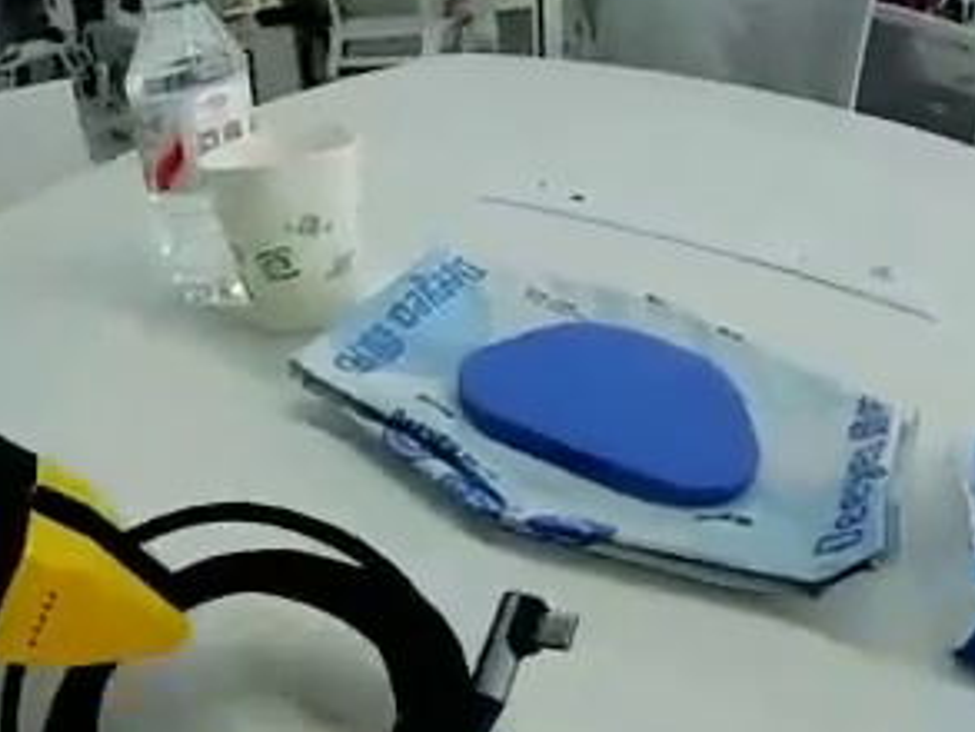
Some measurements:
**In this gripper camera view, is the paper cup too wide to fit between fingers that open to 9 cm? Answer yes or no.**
no

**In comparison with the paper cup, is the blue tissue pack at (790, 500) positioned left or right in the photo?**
right

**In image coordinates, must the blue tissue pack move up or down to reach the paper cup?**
up

